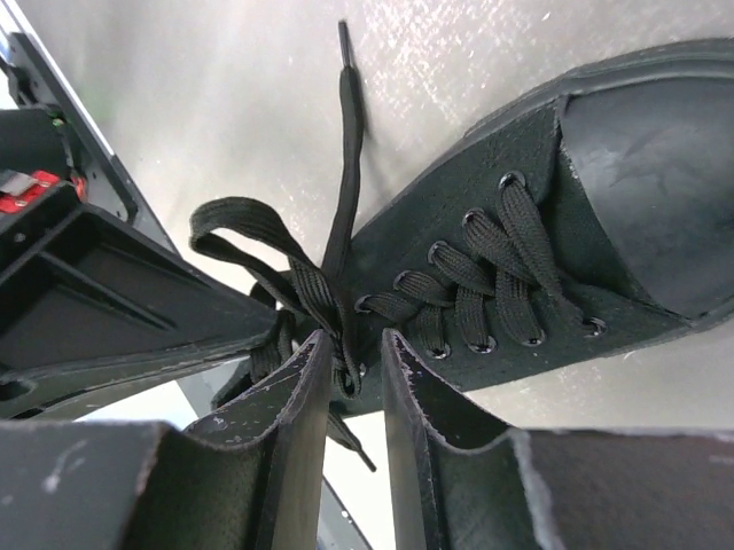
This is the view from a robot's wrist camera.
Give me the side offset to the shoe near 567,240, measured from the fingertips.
Best guess: 5.9 centimeters right.
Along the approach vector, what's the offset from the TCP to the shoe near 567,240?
0.7 centimeters more.
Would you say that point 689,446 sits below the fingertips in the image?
Yes.
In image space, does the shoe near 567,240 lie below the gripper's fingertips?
No.
